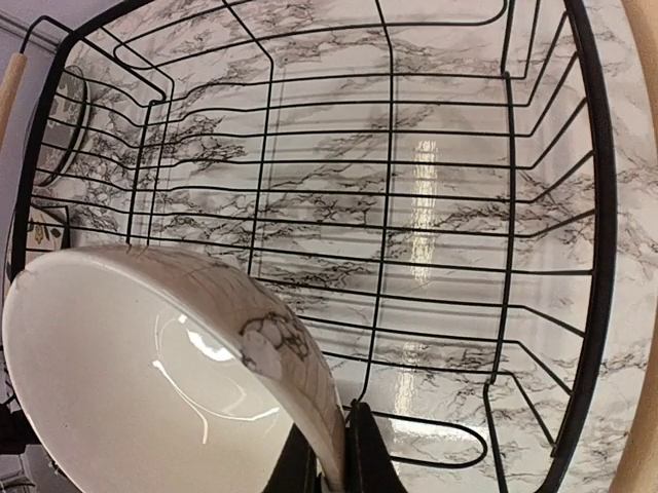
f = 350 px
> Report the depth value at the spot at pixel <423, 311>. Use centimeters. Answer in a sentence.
The spot at pixel <423, 311> is at a depth of 27.7 cm.
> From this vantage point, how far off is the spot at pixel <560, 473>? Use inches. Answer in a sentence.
The estimated depth of the spot at pixel <560, 473> from the camera is 4.2 in.
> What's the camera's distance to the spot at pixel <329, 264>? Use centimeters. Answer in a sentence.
The camera sees the spot at pixel <329, 264> at a depth of 30.6 cm.
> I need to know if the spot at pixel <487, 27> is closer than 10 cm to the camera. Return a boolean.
False
